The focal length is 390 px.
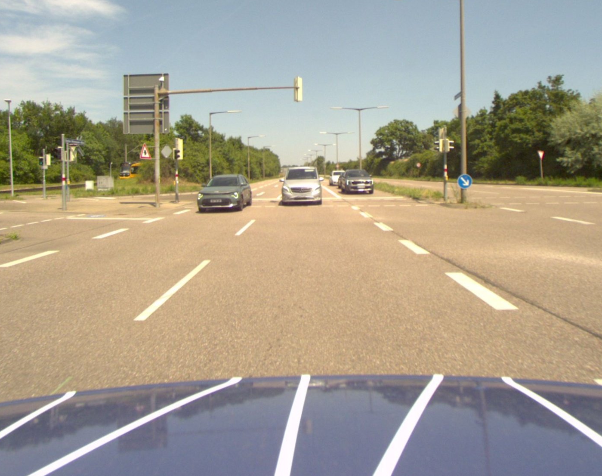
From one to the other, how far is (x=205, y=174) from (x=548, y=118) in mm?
39238

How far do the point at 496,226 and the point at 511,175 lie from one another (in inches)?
1399

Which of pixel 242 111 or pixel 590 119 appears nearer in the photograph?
pixel 590 119

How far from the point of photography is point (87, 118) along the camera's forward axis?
7207cm

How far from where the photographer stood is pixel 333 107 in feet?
145

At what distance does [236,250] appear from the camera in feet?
28.8

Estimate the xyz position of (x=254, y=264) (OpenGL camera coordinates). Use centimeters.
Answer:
(-85, -45, -746)

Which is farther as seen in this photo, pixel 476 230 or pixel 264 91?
pixel 264 91

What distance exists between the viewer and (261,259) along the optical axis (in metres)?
7.87

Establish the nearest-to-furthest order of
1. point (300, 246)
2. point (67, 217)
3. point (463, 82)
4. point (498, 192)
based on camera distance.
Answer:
point (300, 246), point (463, 82), point (67, 217), point (498, 192)

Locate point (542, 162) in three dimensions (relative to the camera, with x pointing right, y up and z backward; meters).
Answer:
(23.17, 7.25, -36.47)

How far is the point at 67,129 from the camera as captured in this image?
6450 cm

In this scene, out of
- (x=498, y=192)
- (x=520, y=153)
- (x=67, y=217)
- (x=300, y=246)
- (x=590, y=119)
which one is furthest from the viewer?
(x=520, y=153)

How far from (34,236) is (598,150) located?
37195 millimetres

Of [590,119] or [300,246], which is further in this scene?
[590,119]

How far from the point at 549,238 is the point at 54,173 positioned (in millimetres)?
62591

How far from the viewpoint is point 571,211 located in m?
13.1

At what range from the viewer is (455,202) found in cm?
1781

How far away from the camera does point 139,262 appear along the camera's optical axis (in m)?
7.92

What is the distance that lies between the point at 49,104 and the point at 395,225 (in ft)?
240

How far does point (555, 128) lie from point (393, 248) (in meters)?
34.2

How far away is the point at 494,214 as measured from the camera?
12.8m

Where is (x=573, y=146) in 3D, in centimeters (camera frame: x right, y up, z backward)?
(2329, 776, -3228)
